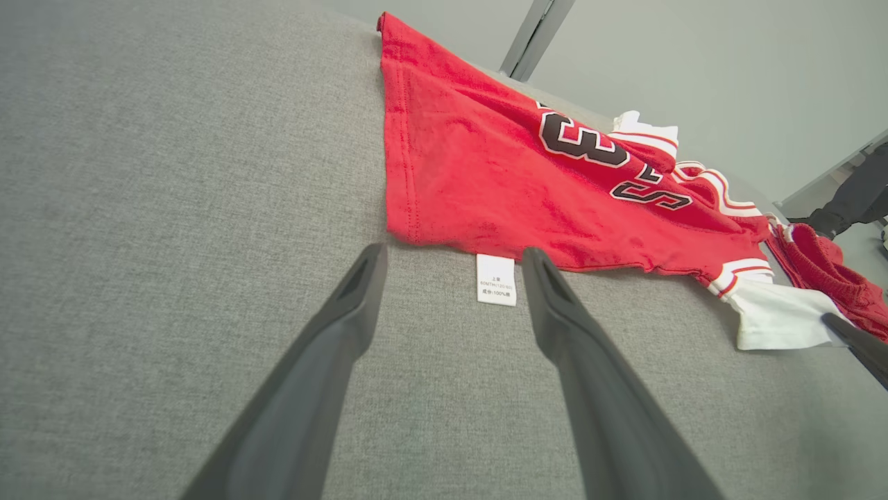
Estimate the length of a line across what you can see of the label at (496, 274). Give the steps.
Real size ~ 3.0 cm
Endpoints: (496, 256), (496, 304)
Apparent size = 304 - 256 = 48 px
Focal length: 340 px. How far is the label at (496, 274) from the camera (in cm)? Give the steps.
Distance from the camera = focal length * real size / apparent size = 340 * 3.0 / 48 = 21.2 cm
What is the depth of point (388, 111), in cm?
26.0
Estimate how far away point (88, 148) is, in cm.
16.4
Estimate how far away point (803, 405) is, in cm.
26.7
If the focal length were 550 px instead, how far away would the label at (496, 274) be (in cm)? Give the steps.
Distance from the camera = focal length * real size / apparent size = 550 * 3.0 / 48 = 34.4 cm
